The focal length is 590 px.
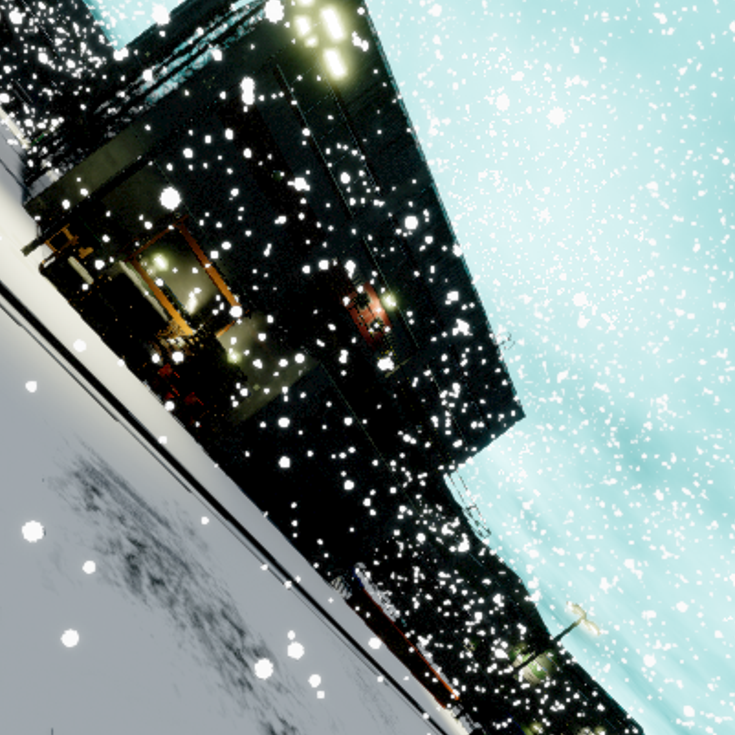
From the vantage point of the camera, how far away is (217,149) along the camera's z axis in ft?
78.6

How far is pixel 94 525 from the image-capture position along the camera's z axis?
7.28m

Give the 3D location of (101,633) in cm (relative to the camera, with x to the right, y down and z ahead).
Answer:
(-274, 273, 547)

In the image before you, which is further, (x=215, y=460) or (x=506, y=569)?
(x=506, y=569)

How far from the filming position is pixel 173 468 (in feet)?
45.1

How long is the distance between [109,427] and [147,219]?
14.4 m

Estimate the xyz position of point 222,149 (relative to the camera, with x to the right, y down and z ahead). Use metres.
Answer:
(-5.85, -8.41, 24.05)

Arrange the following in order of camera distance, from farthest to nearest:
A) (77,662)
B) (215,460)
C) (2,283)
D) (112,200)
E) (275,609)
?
1. (112,200)
2. (215,460)
3. (275,609)
4. (2,283)
5. (77,662)

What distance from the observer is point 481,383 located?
1384 inches

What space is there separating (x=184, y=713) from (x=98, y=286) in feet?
42.2

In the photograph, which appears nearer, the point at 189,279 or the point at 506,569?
the point at 189,279

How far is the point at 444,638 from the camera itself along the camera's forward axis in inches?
2215

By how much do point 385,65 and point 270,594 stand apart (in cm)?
2166

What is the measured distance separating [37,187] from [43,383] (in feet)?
63.8

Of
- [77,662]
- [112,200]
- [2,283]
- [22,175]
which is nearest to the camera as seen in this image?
[77,662]

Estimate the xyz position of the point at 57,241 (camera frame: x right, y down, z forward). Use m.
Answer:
(-11.33, -4.51, 21.11)

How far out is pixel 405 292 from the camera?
30.6 m

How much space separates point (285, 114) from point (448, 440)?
19.8 meters

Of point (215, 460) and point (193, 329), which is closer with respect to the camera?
point (215, 460)

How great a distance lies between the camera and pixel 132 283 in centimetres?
1643

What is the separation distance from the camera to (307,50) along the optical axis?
80.5ft

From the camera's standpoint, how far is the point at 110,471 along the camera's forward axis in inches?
374

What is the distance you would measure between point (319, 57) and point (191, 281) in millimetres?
9990
